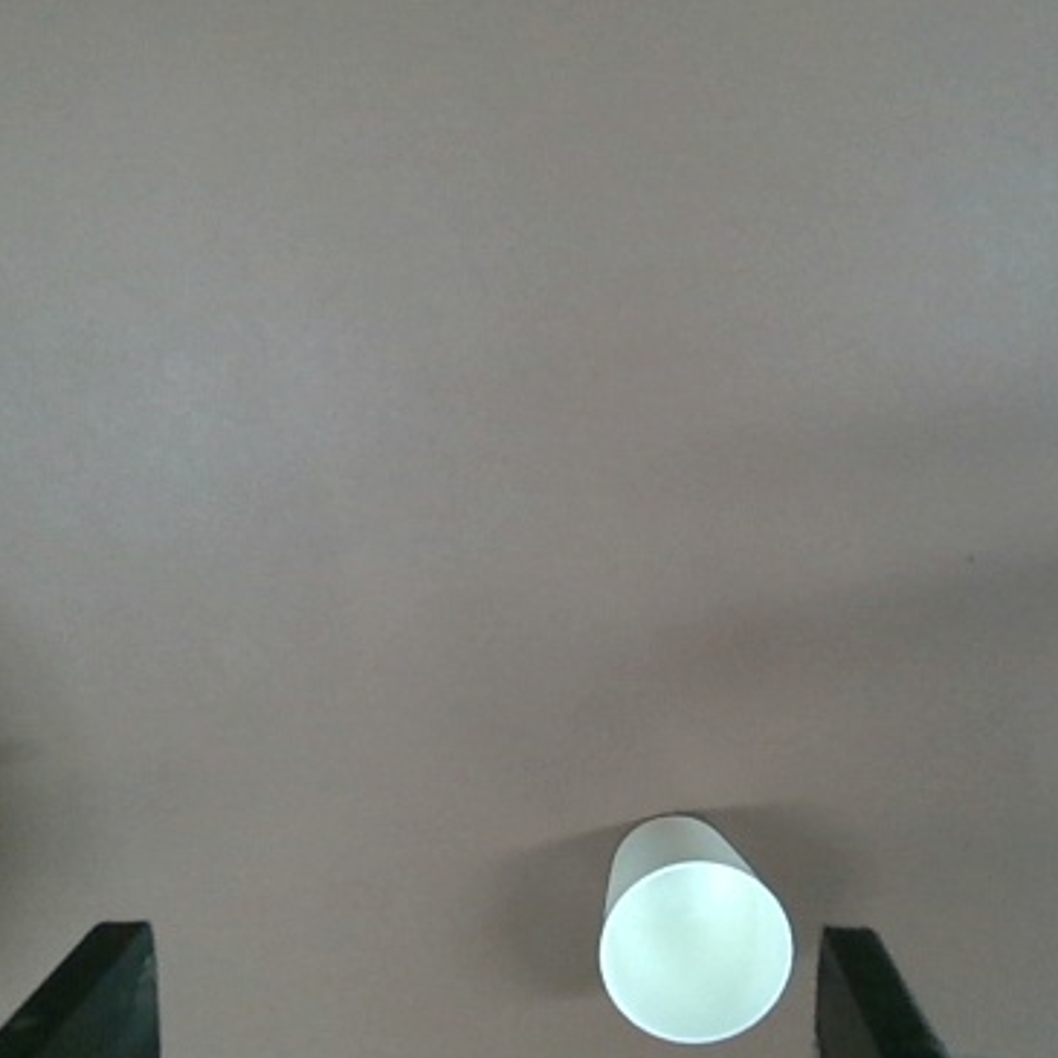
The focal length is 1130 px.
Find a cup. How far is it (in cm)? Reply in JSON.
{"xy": [694, 940], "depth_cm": 43.7}
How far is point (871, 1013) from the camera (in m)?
0.125
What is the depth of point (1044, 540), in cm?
51.0
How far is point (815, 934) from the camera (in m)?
0.534
